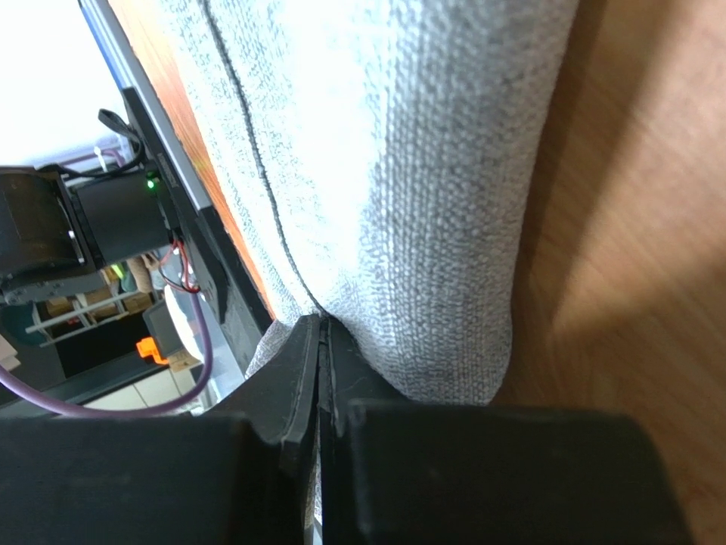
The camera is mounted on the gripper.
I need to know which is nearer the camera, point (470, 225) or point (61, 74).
Closer: point (470, 225)
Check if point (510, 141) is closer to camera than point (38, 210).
yep
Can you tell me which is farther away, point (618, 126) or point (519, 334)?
Point (519, 334) is more distant.
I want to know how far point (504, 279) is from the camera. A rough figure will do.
Approximately 83 millimeters.
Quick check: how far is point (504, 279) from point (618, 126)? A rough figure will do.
Just about 31 millimeters.
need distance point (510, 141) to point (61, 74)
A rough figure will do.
My estimate is 657 millimeters.
